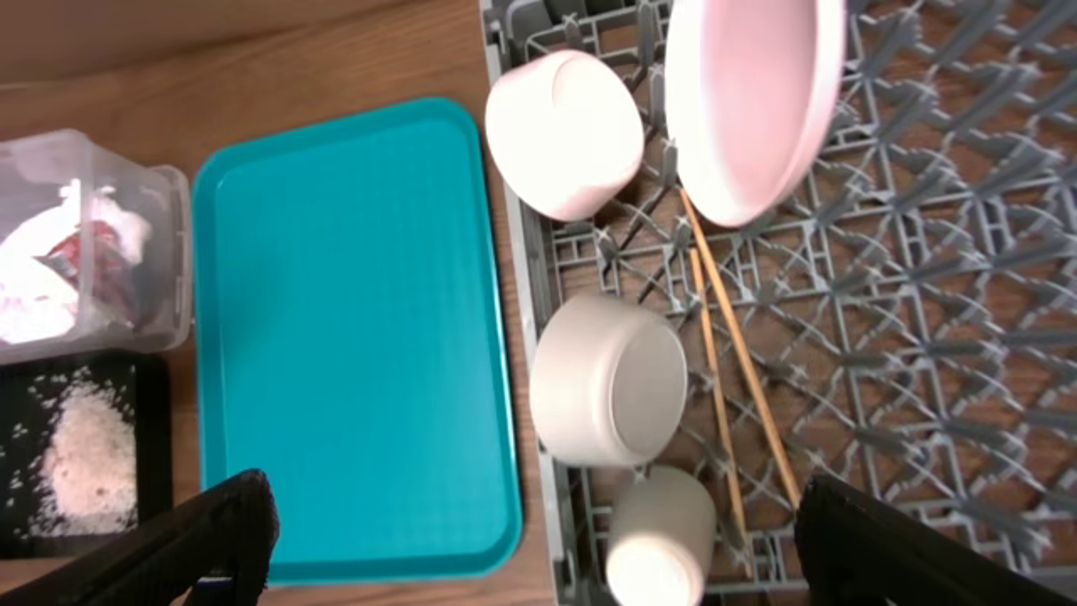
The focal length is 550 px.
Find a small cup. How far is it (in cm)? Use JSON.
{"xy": [611, 367], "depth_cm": 31.1}
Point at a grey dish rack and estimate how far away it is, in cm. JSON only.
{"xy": [899, 276], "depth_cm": 38.4}
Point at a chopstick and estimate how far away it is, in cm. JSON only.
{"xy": [791, 485], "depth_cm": 37.7}
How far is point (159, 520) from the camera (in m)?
0.07
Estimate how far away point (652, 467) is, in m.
0.39
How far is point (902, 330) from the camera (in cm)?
38.0
